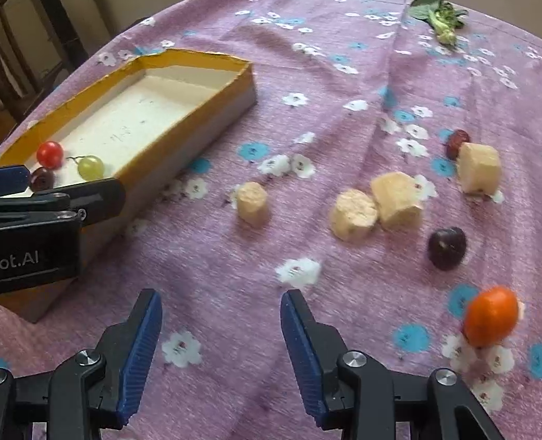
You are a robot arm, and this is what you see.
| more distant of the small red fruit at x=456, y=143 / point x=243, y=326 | small red fruit at x=456, y=143 |
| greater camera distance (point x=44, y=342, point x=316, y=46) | point x=316, y=46 |
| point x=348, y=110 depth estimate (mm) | 258 |
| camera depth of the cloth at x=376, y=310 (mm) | 176 |
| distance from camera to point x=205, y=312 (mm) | 182 |
